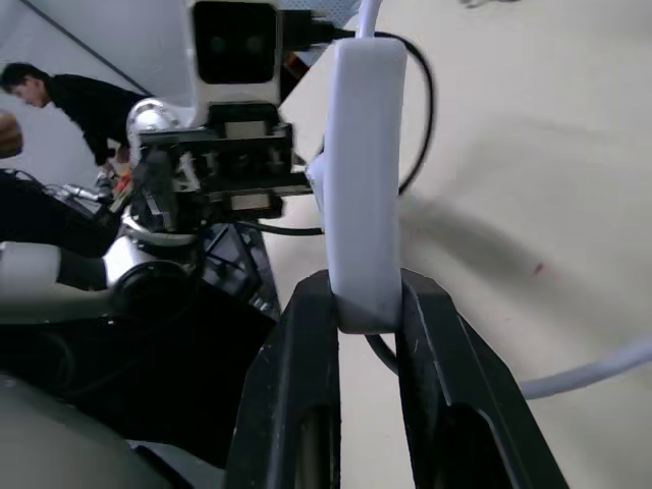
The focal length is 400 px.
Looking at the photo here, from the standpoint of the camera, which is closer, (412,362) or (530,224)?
(412,362)

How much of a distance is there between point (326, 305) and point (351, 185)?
24mm

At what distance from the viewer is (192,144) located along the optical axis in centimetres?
20.8

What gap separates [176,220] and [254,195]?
72 mm

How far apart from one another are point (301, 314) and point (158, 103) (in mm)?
294

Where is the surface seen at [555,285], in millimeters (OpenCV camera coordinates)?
(113, 20, 193)

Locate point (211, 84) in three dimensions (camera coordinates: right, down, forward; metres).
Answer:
(-0.053, -0.078, 0.195)

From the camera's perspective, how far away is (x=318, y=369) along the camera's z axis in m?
0.06

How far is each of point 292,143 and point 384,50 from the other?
0.462ft

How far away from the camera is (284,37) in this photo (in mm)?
217

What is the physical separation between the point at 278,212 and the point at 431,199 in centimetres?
11.3

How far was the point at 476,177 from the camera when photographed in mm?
268

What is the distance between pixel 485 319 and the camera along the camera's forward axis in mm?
212

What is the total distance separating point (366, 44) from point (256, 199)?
15.9 centimetres

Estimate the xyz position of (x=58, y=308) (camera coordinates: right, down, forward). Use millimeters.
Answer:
(-226, 55, 344)

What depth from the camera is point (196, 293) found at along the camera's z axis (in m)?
0.37

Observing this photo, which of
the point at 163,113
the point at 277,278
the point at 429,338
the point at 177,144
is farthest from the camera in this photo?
the point at 277,278

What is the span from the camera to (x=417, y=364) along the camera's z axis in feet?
0.23

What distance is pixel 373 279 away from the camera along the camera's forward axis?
0.08 metres

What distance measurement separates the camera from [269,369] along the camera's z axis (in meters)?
0.06

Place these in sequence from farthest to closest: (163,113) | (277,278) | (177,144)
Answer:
(277,278)
(163,113)
(177,144)

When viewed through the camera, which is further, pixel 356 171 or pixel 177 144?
pixel 177 144

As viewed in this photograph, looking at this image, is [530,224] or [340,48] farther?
[530,224]
